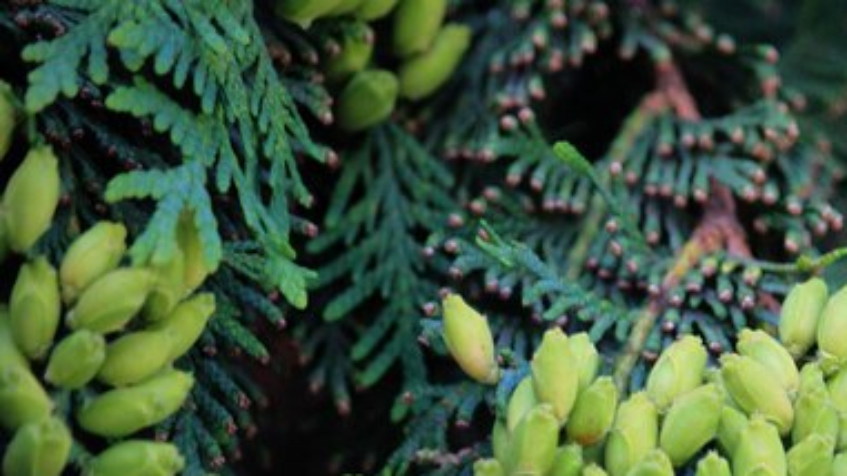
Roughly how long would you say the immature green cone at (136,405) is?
1.1 centimetres.

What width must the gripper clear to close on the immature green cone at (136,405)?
0.4 centimetres.

